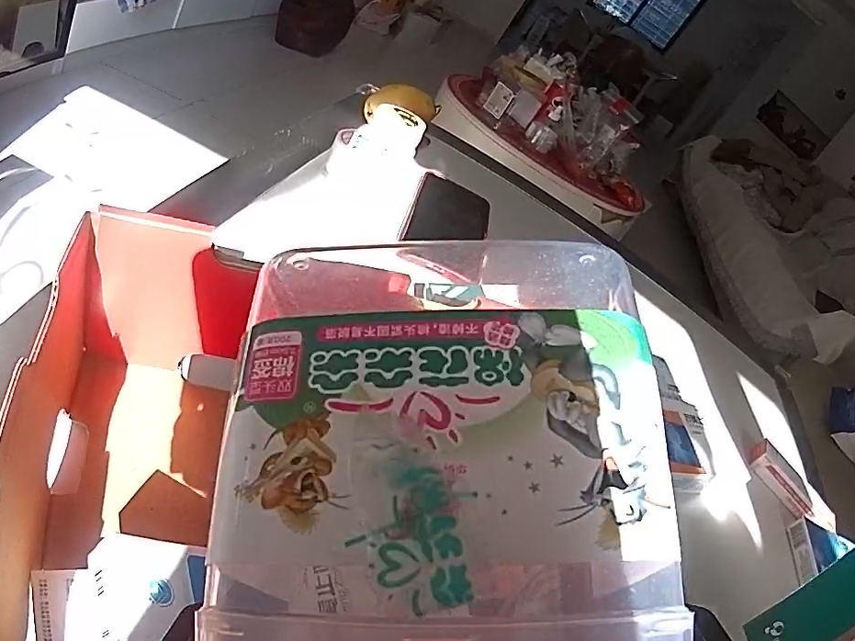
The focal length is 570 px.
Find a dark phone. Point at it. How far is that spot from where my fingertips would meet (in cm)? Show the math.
Where the fingertips would meet: pixel (443, 547), depth ≈ 13.1 cm
Dark phone: pixel (445, 212), depth ≈ 50.9 cm
Forward = object depth - fingertip depth = 50.9 - 13.1 = 37.8 cm
Right of the fingertips ≈ 0.1 cm
Down from the fingertips ≈ -21.1 cm
Distance = √(forward² + right² + down²) = √(37.8² + 0.1² + (-21.1)²) = 43.3 cm
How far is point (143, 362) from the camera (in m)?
0.26
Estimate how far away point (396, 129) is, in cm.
48.7
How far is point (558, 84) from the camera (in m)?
1.49
